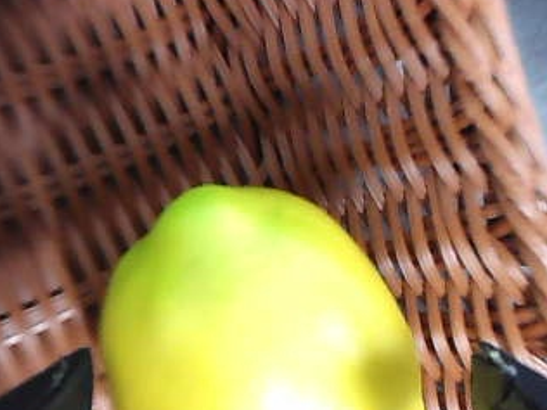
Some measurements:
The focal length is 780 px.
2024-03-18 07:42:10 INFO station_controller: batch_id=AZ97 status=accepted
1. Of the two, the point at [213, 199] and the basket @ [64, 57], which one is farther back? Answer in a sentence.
As for the point at [213, 199] and the basket @ [64, 57], the farther away is the basket @ [64, 57].
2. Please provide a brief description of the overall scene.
A smooth, rounded yellow object with a greenish tip occupies the lower part of the view. Behind it is a brown woven surface, and dark parts, probably gripper fingers, appear at the lower left and right edges. A grey area is visible in the upper right corner.
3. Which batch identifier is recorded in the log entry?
The recorded batch identifier is AZ97.
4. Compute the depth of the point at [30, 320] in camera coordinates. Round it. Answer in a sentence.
The depth of the point at [30, 320] is 16 centimetres.
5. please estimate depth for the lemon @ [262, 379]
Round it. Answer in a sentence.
From the viewpoint of this photo, the lemon @ [262, 379] is 12 centimetres away.
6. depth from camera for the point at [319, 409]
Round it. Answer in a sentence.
The z-distance from the camera to the point at [319, 409] is 12 centimetres.
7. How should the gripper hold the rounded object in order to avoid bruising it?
Gently, with even pressure.
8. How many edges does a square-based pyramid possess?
Eight edges
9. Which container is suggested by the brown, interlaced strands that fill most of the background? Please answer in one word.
Basket
